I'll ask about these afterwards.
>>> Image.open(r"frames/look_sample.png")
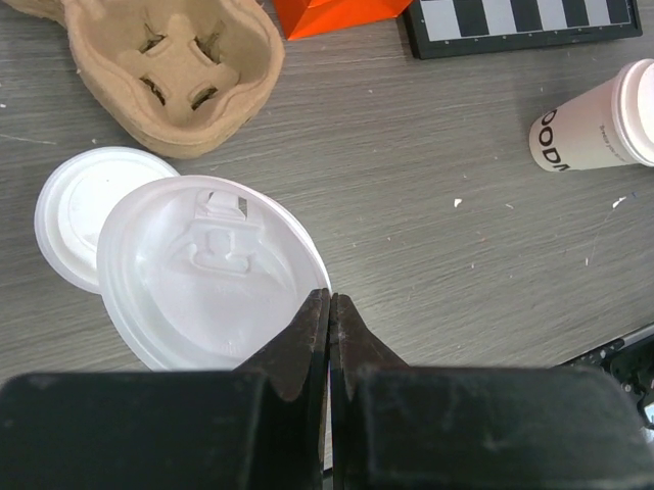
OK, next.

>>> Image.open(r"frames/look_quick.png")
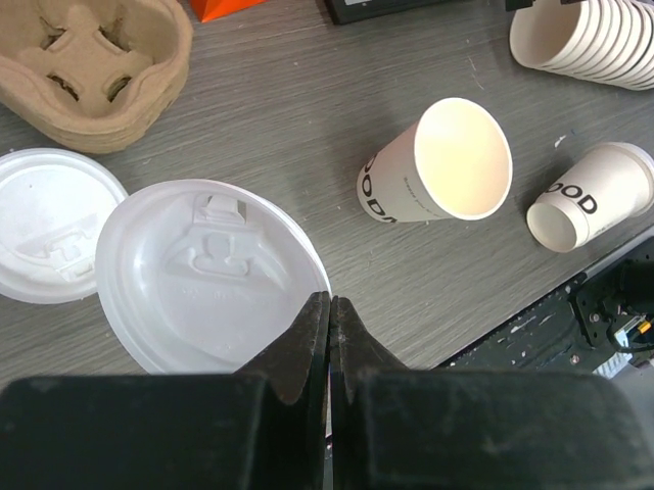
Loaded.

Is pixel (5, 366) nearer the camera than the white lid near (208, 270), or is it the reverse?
white lid near (208, 270)
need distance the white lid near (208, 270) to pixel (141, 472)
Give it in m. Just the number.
0.127
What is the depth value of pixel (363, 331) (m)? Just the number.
0.104
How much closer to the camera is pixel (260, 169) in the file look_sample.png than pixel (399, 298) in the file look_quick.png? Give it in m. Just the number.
0.056
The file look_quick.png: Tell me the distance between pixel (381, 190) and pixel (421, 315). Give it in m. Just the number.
0.135
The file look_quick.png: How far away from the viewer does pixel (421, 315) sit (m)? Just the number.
0.415
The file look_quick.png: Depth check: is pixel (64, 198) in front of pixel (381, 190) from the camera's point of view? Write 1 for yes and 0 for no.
1
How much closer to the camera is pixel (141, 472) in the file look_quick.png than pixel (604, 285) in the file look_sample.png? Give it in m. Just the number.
0.462
